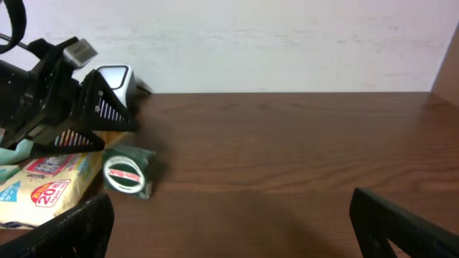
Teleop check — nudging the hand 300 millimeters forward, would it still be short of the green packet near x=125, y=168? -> Nope
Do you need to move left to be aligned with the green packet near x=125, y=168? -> Yep
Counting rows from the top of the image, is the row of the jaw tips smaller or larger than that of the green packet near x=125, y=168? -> Larger
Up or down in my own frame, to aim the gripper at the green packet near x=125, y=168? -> Down
